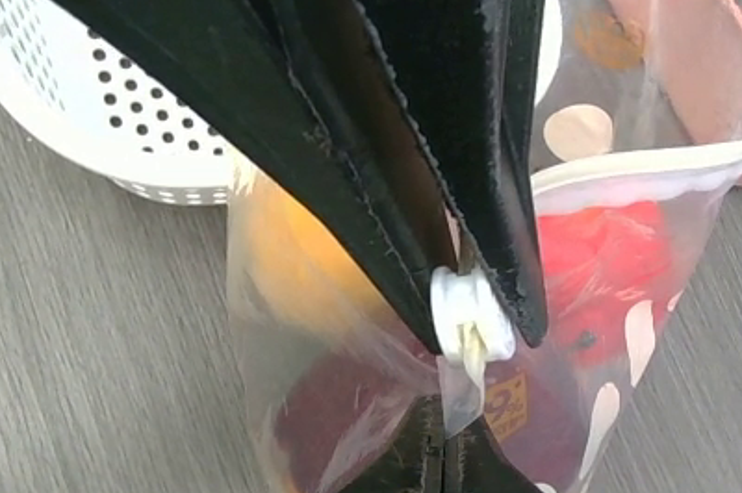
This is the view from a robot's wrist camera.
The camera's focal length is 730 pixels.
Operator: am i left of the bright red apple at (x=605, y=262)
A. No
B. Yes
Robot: B
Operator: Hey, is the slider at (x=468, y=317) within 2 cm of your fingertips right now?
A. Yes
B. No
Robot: B
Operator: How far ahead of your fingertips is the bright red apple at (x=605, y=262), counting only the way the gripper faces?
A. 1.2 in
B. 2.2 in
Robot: A
